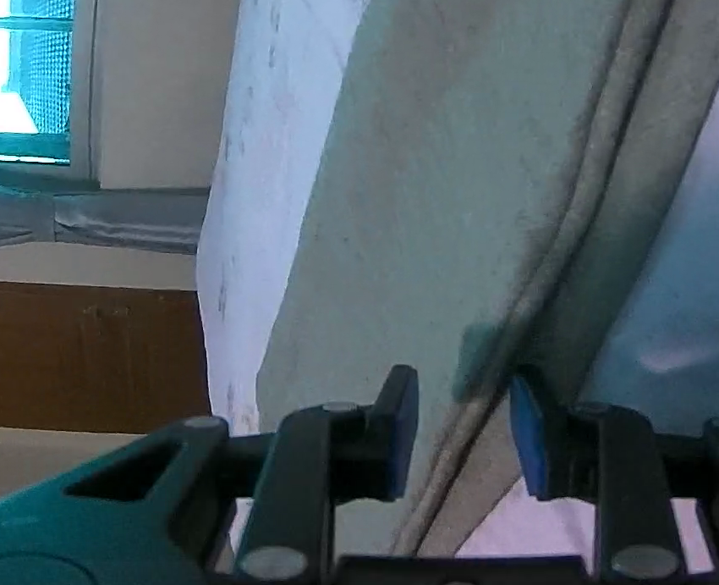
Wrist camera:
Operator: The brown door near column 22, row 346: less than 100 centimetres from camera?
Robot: No
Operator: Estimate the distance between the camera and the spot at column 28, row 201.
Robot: 185.0 centimetres
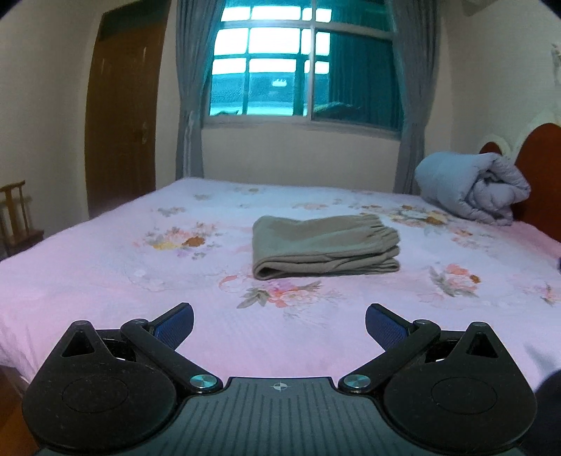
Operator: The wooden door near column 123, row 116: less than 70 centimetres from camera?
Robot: No
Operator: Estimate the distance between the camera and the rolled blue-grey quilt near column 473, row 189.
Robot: 94.3 centimetres
